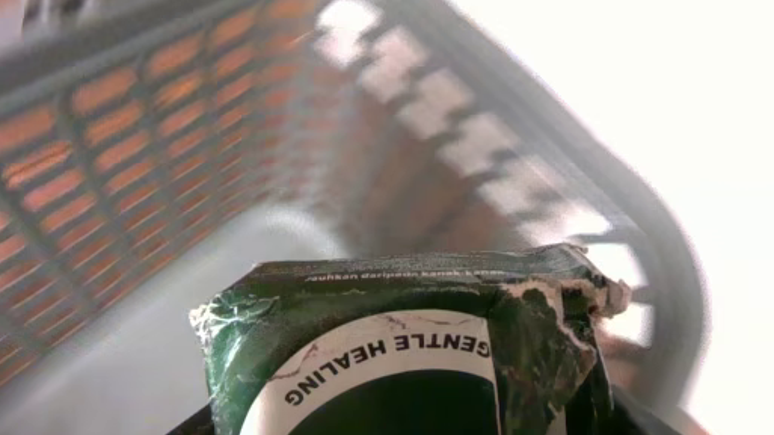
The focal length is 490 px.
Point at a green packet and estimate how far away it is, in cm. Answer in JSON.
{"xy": [402, 364], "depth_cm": 7.0}
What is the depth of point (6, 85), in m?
0.17
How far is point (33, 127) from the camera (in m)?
0.19
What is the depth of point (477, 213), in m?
0.33
